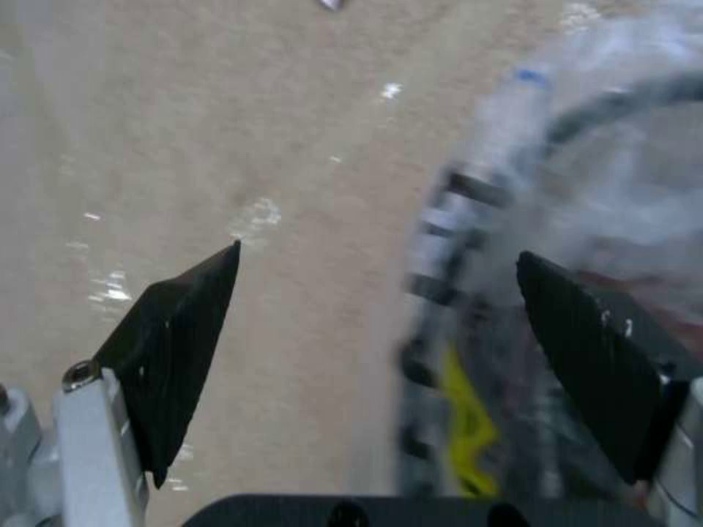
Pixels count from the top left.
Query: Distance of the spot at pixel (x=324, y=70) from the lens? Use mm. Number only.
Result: 467
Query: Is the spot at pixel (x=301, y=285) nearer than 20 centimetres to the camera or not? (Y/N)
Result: N.
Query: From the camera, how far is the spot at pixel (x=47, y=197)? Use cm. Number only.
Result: 50
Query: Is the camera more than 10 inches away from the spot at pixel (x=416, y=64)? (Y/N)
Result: Y.
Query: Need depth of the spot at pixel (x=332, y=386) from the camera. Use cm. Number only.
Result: 39
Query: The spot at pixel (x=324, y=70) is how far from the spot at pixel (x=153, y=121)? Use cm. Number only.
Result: 25
